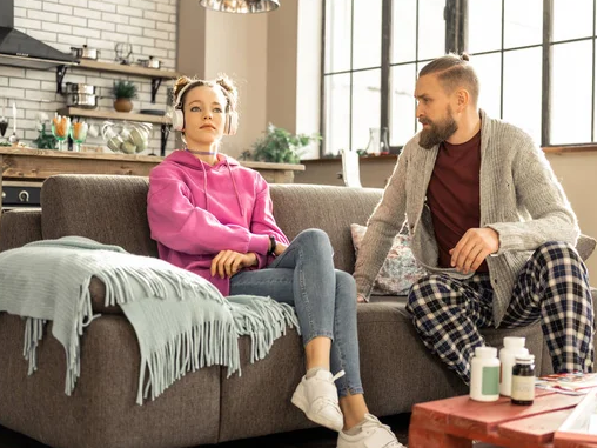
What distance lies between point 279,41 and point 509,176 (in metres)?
5.10

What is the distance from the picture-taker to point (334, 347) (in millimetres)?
2295

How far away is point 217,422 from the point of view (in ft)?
7.17

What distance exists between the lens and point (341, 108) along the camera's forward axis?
720cm

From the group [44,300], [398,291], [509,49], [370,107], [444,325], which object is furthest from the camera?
[370,107]

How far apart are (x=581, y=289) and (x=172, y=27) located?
596 cm

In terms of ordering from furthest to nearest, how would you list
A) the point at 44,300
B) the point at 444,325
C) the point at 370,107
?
the point at 370,107, the point at 444,325, the point at 44,300

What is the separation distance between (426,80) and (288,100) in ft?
15.5

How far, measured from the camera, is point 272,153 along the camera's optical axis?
6590mm

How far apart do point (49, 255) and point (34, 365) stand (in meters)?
0.26

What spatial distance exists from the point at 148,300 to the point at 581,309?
43.6 inches

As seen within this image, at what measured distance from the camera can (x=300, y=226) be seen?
3.10 meters

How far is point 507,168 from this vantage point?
2.60m

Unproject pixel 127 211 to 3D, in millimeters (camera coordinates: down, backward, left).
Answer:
(-38, -2675, 504)

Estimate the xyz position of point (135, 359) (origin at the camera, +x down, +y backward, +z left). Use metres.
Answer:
(0.30, -2.01, 0.36)

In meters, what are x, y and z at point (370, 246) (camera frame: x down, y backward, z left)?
(0.07, -2.81, -0.22)

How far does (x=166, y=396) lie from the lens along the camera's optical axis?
2061 mm

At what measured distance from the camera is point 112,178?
2.71 metres

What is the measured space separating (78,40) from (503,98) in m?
3.40

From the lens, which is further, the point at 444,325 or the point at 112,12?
the point at 112,12

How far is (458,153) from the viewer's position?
271 centimetres

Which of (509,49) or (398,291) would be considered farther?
(509,49)

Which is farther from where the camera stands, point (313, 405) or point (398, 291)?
point (398, 291)
